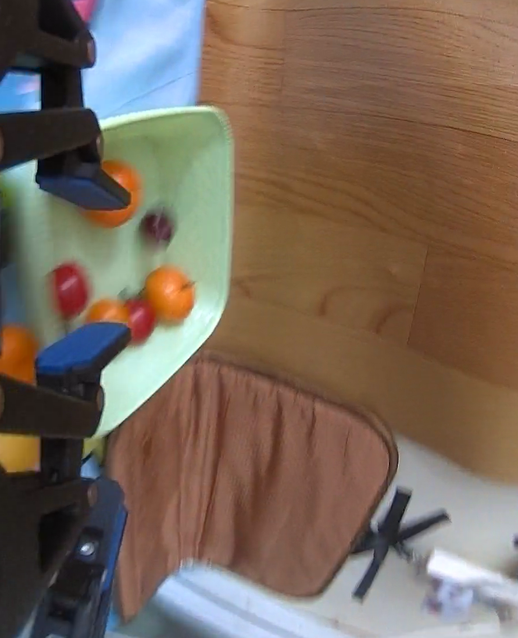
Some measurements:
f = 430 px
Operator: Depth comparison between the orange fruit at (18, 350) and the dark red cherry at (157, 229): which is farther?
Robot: the dark red cherry
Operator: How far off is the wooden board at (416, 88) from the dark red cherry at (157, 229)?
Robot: 22.0 centimeters
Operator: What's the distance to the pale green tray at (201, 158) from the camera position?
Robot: 28.9 centimeters
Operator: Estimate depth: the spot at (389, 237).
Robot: 33.0 centimeters
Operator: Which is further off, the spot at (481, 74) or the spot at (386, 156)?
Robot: the spot at (386, 156)
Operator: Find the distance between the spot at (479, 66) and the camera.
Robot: 24.4 centimeters
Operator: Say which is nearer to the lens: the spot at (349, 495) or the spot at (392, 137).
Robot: the spot at (392, 137)
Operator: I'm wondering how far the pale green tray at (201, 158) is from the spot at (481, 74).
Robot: 21.7 centimeters
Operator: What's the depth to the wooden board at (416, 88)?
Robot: 27.4 centimeters
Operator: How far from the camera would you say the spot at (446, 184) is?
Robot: 28.8 centimeters
